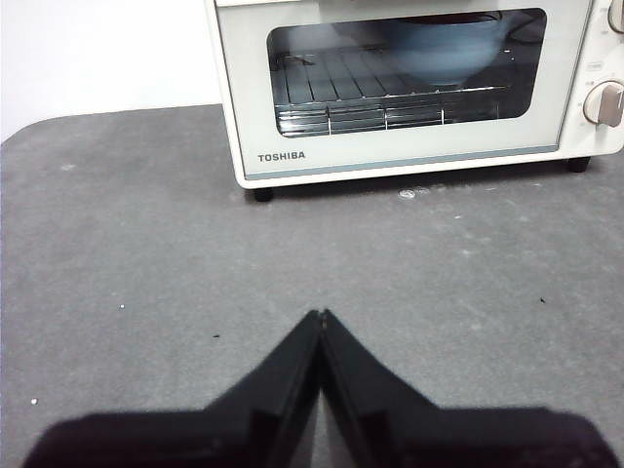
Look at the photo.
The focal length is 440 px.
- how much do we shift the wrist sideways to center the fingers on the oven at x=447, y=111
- 11 cm to the right.
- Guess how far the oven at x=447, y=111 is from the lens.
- Its depth is about 39 cm.
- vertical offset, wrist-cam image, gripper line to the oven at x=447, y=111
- It's 4 cm up.
